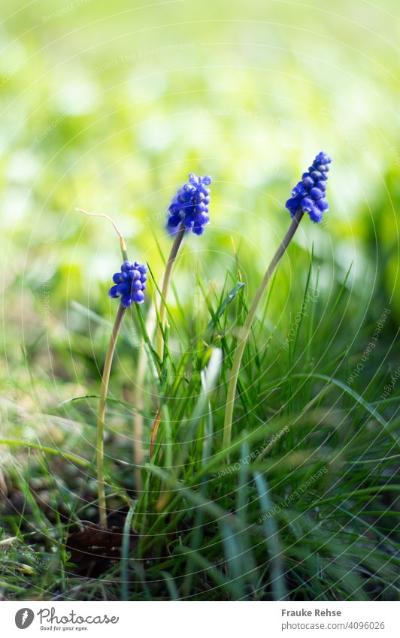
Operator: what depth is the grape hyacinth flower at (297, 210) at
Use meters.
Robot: 0.439 m
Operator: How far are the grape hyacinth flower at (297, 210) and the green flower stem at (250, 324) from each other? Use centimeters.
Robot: 5.6 cm
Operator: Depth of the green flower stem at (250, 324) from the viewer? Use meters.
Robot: 0.438 m
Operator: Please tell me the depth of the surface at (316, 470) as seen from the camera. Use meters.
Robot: 0.481 m
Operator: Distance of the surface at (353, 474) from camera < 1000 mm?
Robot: yes
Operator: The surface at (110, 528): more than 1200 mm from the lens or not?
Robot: no
